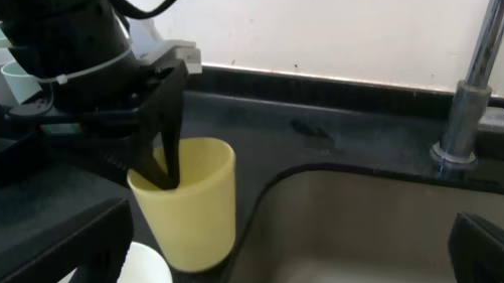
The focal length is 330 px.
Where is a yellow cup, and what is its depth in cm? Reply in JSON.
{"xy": [188, 213], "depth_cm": 22.2}
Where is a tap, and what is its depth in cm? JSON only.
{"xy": [452, 150], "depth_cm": 39.6}
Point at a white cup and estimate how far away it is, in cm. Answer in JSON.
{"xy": [21, 82], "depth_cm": 37.0}
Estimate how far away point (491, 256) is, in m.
0.082
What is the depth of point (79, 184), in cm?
34.0
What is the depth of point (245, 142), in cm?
41.9
